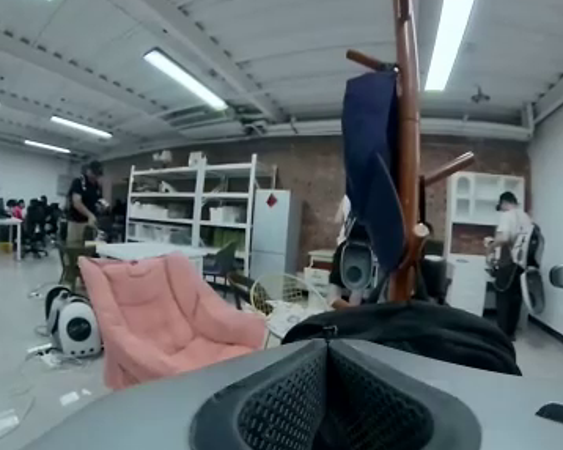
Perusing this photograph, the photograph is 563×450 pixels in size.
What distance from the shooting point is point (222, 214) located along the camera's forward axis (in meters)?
3.516

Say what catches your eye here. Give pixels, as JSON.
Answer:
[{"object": "dark hump", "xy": [409, 331]}]

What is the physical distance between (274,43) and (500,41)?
221.7cm

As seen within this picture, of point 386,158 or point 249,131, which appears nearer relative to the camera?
point 386,158

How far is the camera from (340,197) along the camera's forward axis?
3339 mm

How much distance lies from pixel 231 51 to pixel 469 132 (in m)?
3.141

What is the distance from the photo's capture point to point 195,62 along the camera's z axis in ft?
7.832

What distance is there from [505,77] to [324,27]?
6.831ft

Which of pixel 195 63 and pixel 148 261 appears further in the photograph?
pixel 195 63

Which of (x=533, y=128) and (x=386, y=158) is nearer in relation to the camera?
(x=386, y=158)

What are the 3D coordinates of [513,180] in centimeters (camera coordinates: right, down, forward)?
(302.0, -60.8, 222.4)

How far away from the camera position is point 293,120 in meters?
3.272

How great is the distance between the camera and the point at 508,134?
7.168 feet

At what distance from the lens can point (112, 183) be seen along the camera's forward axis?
5.419 metres

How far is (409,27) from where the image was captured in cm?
27.6

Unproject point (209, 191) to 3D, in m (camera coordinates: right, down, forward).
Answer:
(-1.246, -0.581, 4.096)

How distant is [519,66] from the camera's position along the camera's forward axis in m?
1.427

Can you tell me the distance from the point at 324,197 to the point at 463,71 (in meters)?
2.415
